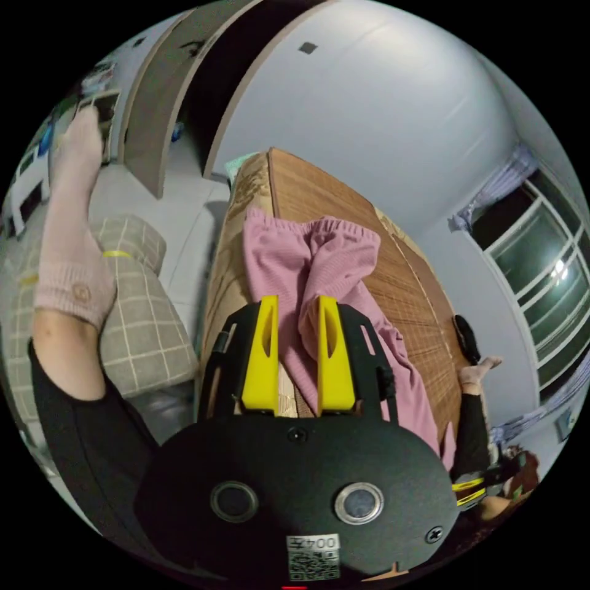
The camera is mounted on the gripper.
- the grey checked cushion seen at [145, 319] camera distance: 19.9 centimetres.
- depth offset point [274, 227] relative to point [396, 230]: -88.6 centimetres.
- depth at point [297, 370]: 23.9 centimetres.
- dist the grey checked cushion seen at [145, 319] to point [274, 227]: 30.2 centimetres.
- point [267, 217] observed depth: 35.7 centimetres.
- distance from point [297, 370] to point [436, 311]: 96.9 centimetres.
